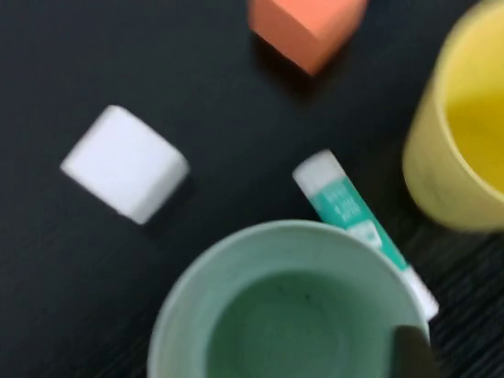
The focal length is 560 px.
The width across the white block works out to 4.5 centimeters.
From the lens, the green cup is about 22.2 centimeters away.
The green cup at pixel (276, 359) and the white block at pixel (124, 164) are 10.3 centimeters apart.
